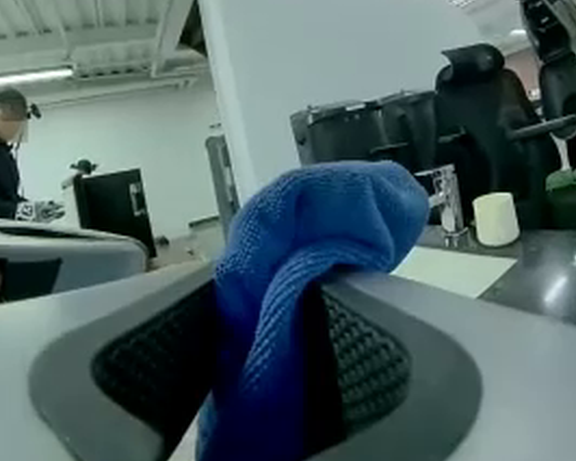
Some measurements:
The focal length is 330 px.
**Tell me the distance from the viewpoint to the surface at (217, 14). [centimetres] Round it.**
approximately 125cm

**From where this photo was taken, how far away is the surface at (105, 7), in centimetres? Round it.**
approximately 229cm

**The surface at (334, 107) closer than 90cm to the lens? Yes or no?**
no

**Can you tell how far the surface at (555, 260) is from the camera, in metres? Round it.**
approximately 0.52m

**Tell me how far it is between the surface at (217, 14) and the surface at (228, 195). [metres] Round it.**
approximately 1.43m

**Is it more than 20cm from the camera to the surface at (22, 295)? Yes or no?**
no

